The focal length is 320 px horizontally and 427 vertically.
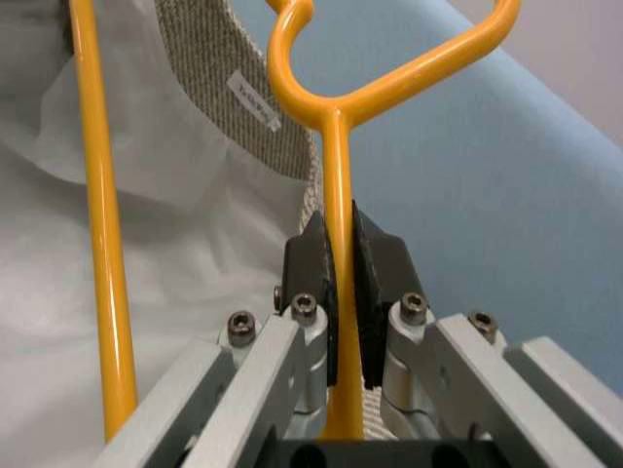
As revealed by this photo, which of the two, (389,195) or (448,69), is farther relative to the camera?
(389,195)

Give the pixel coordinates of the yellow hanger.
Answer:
(336,156)

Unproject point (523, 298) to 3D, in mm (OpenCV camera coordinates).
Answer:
(341, 78, 497)

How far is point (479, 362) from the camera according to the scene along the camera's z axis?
65 millimetres

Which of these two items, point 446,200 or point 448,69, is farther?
point 446,200

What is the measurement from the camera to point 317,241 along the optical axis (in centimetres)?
11.4

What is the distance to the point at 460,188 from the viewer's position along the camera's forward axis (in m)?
0.532

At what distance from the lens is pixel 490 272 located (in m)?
0.519

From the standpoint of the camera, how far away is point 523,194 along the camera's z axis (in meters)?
0.487

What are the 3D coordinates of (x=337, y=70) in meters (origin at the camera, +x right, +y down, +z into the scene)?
(0.057, -0.243, 0.628)

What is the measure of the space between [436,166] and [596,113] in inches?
10.88

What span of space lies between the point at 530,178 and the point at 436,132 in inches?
5.95

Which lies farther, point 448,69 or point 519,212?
point 519,212

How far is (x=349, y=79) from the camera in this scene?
24.24 inches

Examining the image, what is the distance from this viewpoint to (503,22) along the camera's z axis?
0.431 feet

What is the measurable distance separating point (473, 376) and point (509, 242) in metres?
0.524

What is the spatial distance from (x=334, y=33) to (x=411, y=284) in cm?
61.3

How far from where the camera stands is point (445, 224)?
549 millimetres
